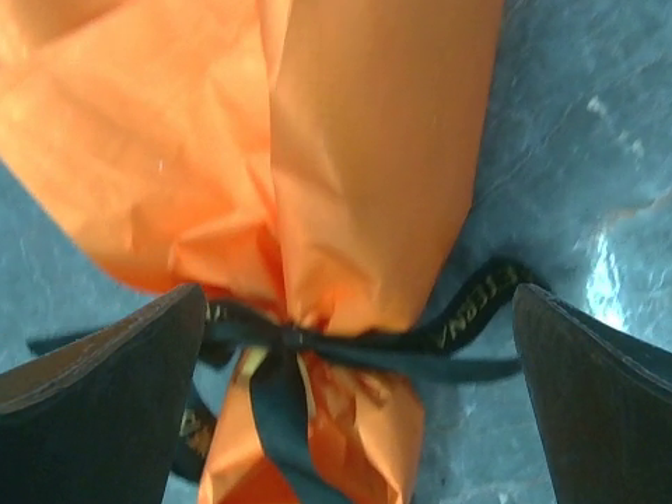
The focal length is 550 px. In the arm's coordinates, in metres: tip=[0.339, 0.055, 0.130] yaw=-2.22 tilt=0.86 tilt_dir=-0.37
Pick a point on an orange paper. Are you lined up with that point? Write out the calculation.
Orange paper: pixel (234, 93)
Going straight down, the gripper lands at: (399, 272)
Error right in the picture ≈ -0.073 m
Error up in the picture ≈ 0.070 m
Picture right, in the arm's axes = (cos(yaw), sin(yaw)) = (cos(-2.22), sin(-2.22)) = (-0.605, -0.797)
Picture up, in the arm's axes = (-sin(yaw), cos(yaw)) = (0.797, -0.605)
Move = error right · picture right + error up · picture up = -0.073 · (-0.605, -0.797) + 0.070 · (0.797, -0.605) = (0.100, 0.016) m
Target = tip + move = (0.339, 0.055) + (0.100, 0.016) = (0.439, 0.071) m
Length of the move = √(0.100² + 0.016²) = 0.101 m
Lined up (within 0.02 m)? 0.101 ≥ 0.02, so no
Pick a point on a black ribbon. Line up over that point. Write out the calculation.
Black ribbon: pixel (417, 352)
Going straight down, the gripper lands at: (399, 272)
Error right in the picture ≈ 0.002 m
Error up in the picture ≈ -0.035 m
Picture right, in the arm's axes = (cos(yaw), sin(yaw)) = (cos(-2.22), sin(-2.22)) = (-0.605, -0.797)
Picture up, in the arm's axes = (-sin(yaw), cos(yaw)) = (0.797, -0.605)
Move = error right · picture right + error up · picture up = 0.002 · (-0.605, -0.797) + (-0.035) · (0.797, -0.605) = (-0.029, 0.020) m
Target = tip + move = (0.339, 0.055) + (-0.029, 0.020) = (0.310, 0.075) m
Length of the move = √((-0.029)² + 0.020²) = 0.035 m
Lined up before moving (within 0.02 m)? 0.035 ≥ 0.02, so no
